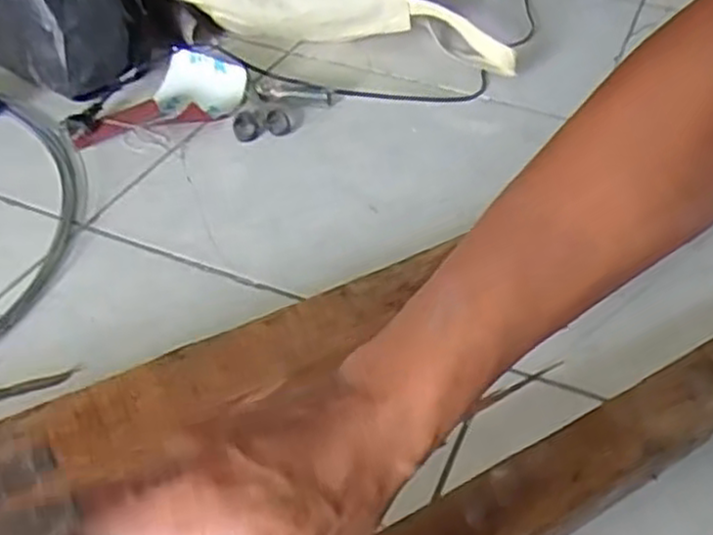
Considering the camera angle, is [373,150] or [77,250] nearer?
[77,250]

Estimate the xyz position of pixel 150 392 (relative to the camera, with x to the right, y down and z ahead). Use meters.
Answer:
(-0.124, 0.076, 0.472)

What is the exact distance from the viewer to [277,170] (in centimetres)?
80.5

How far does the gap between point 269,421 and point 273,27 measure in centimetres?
75.5

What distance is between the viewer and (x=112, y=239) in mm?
712

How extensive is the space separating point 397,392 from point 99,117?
63.6 cm

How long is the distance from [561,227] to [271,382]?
238mm

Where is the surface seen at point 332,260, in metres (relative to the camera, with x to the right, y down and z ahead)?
(-0.022, -0.006, 0.700)

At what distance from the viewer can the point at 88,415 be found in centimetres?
45.8

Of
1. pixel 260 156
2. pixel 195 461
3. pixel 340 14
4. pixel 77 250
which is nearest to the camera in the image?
pixel 195 461

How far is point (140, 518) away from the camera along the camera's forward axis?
0.275 m

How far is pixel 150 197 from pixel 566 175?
531 mm

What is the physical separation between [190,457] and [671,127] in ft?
0.764

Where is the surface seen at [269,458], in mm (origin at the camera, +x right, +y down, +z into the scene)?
(-33, 72, 294)

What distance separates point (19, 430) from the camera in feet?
1.468

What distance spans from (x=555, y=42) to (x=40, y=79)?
65.4 centimetres

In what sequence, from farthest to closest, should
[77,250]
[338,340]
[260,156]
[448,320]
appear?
[260,156] → [77,250] → [338,340] → [448,320]

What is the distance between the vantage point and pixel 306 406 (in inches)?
12.34

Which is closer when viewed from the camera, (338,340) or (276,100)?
(338,340)

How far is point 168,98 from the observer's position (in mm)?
900

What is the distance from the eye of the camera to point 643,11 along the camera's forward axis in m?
1.143

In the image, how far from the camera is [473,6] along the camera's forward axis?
3.961ft

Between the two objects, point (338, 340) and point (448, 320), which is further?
point (338, 340)
